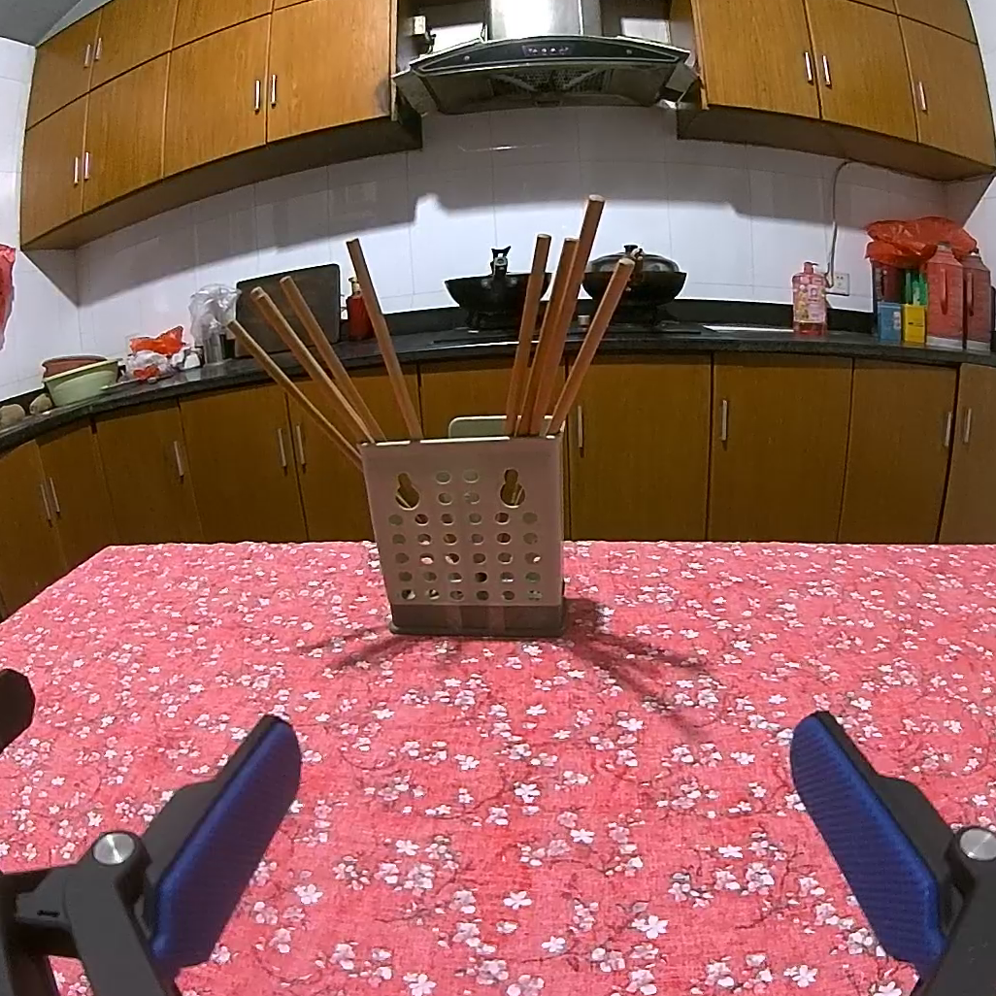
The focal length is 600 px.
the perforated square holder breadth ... 128 millimetres
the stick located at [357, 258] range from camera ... 294 millimetres
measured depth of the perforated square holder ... 387 millimetres
